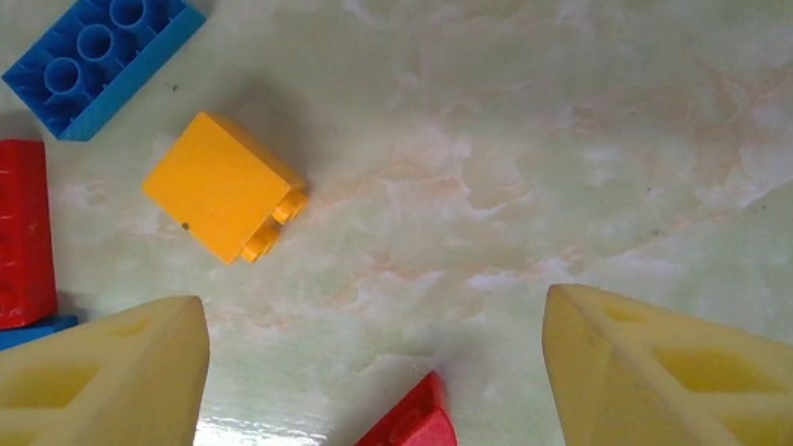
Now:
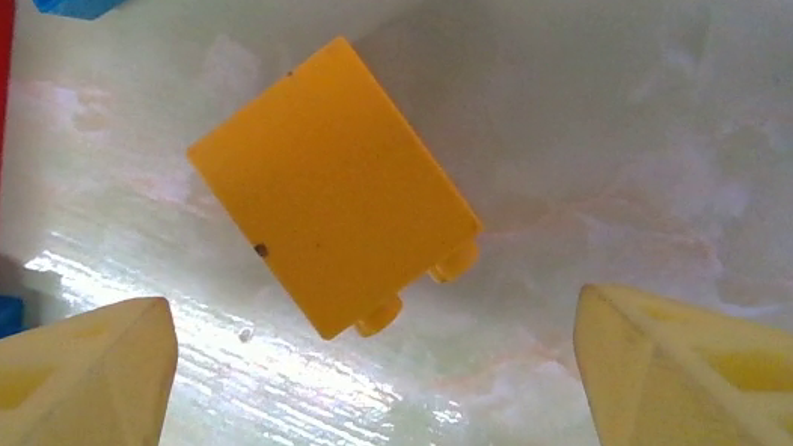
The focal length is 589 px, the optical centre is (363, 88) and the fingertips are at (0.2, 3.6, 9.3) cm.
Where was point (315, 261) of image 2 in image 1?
[213, 222]
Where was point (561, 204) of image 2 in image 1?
[367, 176]
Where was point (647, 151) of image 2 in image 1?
[406, 134]
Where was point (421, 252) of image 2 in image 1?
[264, 204]
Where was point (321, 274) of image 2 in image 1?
[218, 228]
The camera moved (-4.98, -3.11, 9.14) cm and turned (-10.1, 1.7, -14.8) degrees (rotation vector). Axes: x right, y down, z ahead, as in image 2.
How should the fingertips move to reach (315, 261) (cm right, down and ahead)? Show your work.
In image 1: (213, 222)
Lens distortion: small
With the camera's turn undone = (213, 222) rotated by (10.1, -1.7, 14.8) degrees = (181, 74)
Shift in y = 74 - 261 = -187 px
Pixels from centre = 74 - 88 = -14 px
Depth = (focal length * move down - pixels from centre * move ahead) / shift = (589 * (-3.11) - (-14) * 9.14) / (-187) = (-1831.79 - (-127.96)) / (-187) = -1703.83 / (-187) = 9.1 cm
Right of the camera = (x - centre x) * depth / focal length = (315 - 363) * 9.1 / 589 = -0.7 cm
Down from the camera = (y - centre y) * depth / focal length = (261 - 88) * 9.1 / 589 = 2.7 cm
Offset = (right, down, depth) - fingertips = (-0.7, 2.7, 9.1) - (0.2, 3.6, 9.3) = (-0.9, -0.9, -0.2) cm
Would closing now pinch that exact spot? yes
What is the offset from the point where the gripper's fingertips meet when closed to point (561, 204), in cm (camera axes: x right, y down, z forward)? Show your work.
In image 1: (367, 176)
Lens distortion: small
With the camera's turn undone = (367, 176) rotated by (10.1, -1.7, 14.8) degrees = (341, 69)
Shift in x = 341 - 561 = -220 px
Pixels from centre = 341 - 363 = -22 px
Depth = (focal length * move right - pixels from centre * move ahead) / shift = (589 * (-4.98) - (-22) * 9.14) / (-220) = (-2933.22 - (-201.08)) / (-220) = -2732.14 / (-220) = 12.4 cm
Right of the camera = (x - centre x) * depth / focal length = (561 - 363) * 12.4 / 589 = 4.2 cm
Down from the camera = (y - centre y) * depth / focal length = (204 - 88) * 12.4 / 589 = 2.4 cm
Offset = (right, down, depth) - fingertips = (4.2, 2.4, 12.4) - (0.2, 3.6, 9.3) = (4.0, -1.2, 3.1) cm
Would closing now pinch that exact spot? no
